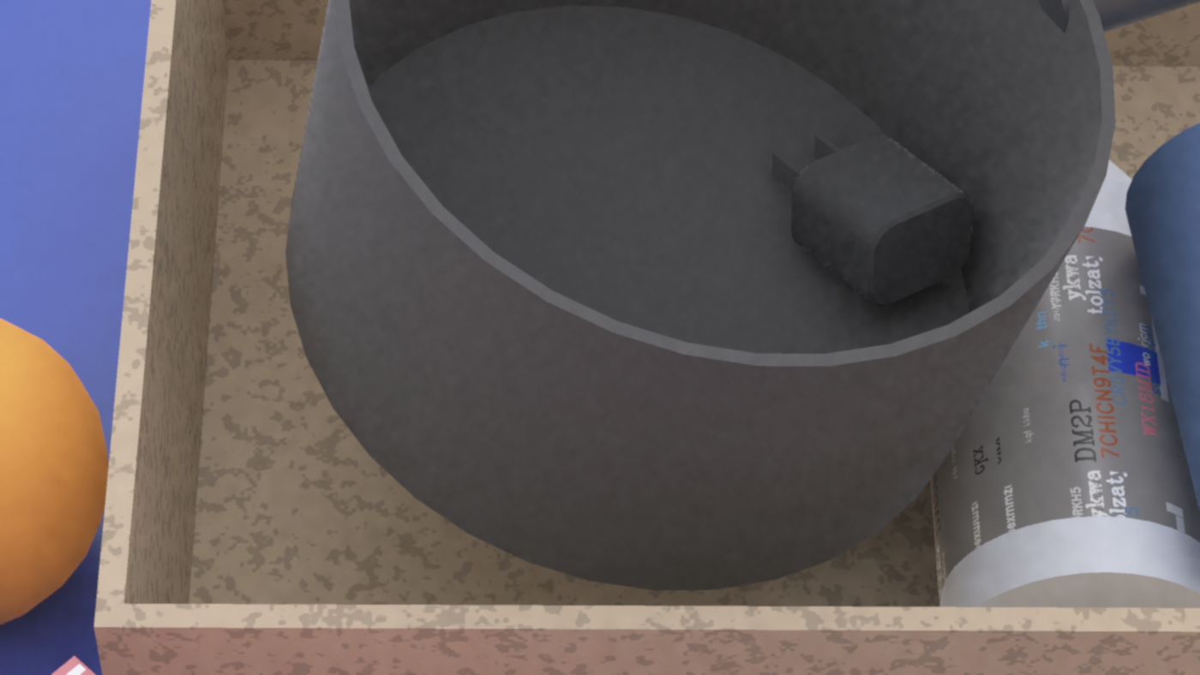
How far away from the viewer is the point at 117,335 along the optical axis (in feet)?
3.025

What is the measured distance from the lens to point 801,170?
0.838m

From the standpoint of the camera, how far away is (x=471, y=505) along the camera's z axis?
2.572 feet

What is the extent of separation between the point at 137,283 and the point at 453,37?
0.122m

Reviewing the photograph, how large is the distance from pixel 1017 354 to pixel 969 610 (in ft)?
0.397

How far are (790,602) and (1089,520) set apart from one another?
0.093 m

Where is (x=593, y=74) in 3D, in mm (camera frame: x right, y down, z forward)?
(-2, -63, 867)

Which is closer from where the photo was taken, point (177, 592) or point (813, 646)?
point (813, 646)

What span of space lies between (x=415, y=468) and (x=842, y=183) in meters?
0.123

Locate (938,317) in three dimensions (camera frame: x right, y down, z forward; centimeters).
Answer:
(8.0, -0.5, 84.8)

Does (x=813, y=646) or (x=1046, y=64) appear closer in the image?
(x=813, y=646)

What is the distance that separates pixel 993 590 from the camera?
2.660 ft

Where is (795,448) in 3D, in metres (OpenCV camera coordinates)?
(0.041, 0.023, 0.748)

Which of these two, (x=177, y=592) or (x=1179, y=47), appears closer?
(x=177, y=592)

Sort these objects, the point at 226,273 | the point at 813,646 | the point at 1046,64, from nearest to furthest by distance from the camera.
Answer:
the point at 813,646, the point at 1046,64, the point at 226,273

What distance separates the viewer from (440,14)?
855 mm

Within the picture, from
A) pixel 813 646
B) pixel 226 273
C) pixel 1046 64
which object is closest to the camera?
pixel 813 646

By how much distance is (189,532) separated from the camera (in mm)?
869

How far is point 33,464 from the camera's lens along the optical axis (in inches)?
32.44

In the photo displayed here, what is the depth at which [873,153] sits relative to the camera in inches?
33.05

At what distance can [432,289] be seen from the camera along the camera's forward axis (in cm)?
73.8

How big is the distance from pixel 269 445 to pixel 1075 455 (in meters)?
0.206

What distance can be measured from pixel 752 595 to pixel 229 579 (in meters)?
0.127
